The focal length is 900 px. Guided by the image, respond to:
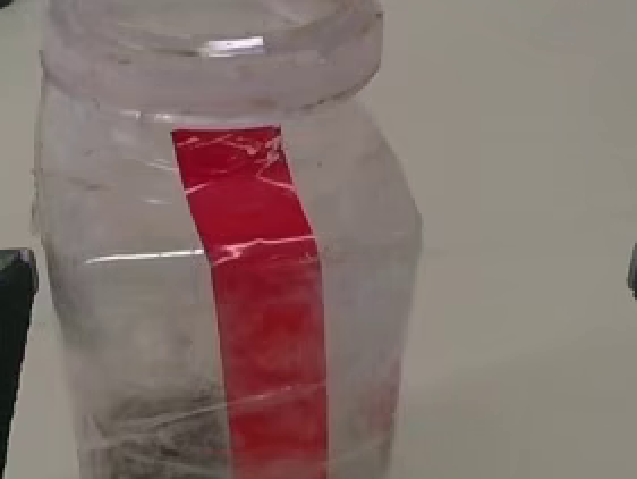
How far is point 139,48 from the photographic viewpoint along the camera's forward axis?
8.8cm

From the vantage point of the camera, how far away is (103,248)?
0.328 feet

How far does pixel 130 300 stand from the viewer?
3.95 inches

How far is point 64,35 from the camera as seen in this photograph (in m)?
0.09

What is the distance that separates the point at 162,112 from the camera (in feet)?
0.30

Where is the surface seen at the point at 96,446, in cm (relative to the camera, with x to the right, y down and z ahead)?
(-2.7, 2.6, 11.3)

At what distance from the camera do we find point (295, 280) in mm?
101

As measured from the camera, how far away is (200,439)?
109mm

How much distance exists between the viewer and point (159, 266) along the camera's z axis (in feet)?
0.32

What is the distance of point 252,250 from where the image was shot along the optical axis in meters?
0.10
